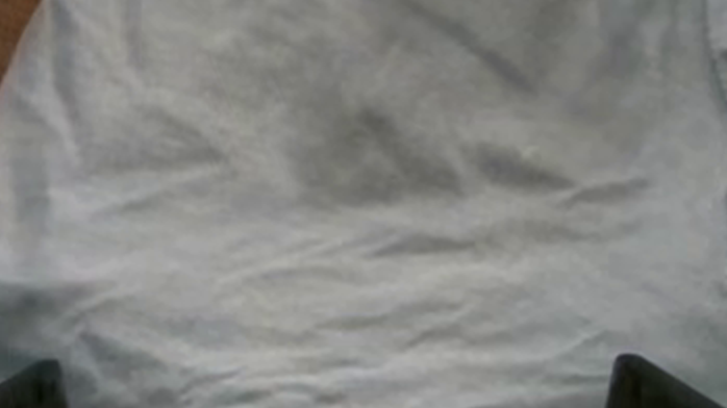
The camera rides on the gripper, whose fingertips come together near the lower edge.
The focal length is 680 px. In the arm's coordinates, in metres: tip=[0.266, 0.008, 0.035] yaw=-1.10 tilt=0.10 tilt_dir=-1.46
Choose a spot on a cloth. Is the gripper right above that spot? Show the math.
Cloth: at (500, 98)
Where the gripper would land: (317, 215)
Gap right in the picture ≈ 0.035 m
Gap up in the picture ≈ 0.025 m
Picture right, in the arm's axes = (cos(yaw), sin(yaw)) = (cos(-1.10), sin(-1.10)) = (0.454, -0.891)
Picture up, in the arm's axes = (-sin(yaw), cos(yaw)) = (0.891, 0.454)
Move = gap right * picture right + gap up * picture up = 0.035 * (0.454, -0.891) + 0.025 * (0.891, 0.454) = (0.038, -0.020) m
New position = tip + move = (0.266, 0.008) + (0.038, -0.020) = (0.304, -0.012) m
Distance to move = sqrt(0.038^2 + (-0.020)^2) = 0.043 m
Lined up (within 0.02 m)? 0.043 >= 0.02, so no
